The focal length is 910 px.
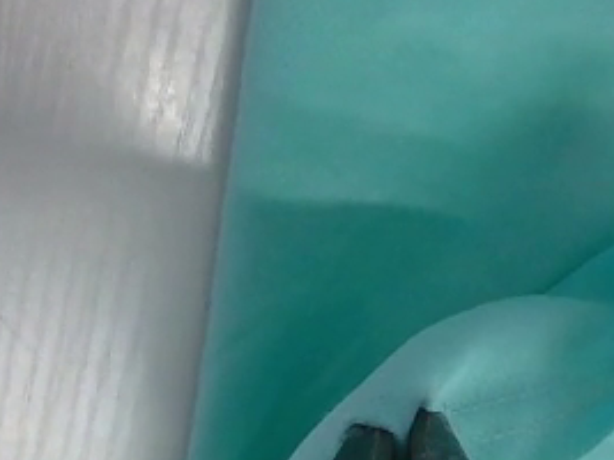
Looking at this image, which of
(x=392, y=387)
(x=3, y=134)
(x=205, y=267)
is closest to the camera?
(x=392, y=387)

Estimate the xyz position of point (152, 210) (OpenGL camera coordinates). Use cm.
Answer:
(-3.2, 0.4, -19.9)

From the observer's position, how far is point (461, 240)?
21.1 centimetres

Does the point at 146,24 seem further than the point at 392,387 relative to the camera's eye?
Yes

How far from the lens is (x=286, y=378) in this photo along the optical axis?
209mm

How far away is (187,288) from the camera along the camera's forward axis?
20.7 cm

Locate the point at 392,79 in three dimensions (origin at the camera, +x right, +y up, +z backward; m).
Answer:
(0.018, 0.032, -0.195)

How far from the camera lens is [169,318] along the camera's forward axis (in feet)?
0.681

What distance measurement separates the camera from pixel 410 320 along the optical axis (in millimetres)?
212

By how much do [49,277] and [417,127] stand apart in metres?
0.085

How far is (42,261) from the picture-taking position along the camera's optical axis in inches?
7.68

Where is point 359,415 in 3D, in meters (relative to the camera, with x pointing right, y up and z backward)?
(0.008, -0.029, -0.138)

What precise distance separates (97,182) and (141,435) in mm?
61

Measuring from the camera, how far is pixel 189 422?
0.217 m

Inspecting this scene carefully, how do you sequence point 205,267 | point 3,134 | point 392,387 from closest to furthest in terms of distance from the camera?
point 392,387
point 3,134
point 205,267

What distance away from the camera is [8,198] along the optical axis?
189 millimetres

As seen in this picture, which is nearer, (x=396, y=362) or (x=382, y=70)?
(x=396, y=362)

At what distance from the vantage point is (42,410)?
0.671ft

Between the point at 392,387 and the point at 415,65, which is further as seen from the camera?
the point at 415,65

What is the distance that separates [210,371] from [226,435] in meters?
0.017

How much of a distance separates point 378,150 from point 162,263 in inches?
2.10

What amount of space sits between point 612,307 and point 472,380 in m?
0.039

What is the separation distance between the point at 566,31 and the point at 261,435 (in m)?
0.117
